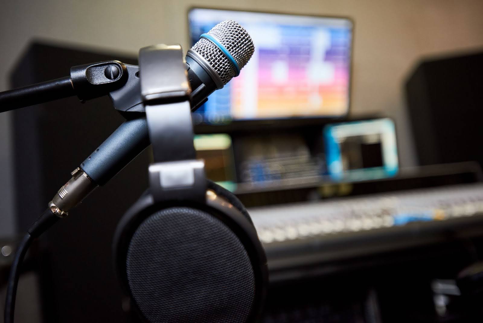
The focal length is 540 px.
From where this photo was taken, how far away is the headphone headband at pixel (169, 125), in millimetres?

Around 381 mm.

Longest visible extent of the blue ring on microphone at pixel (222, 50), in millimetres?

Best guess, 42 mm.

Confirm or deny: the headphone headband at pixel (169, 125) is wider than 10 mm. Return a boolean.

true

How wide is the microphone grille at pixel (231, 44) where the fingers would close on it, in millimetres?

Something like 42 mm.

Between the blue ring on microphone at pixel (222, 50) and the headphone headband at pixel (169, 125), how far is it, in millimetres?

Roughly 93 mm.

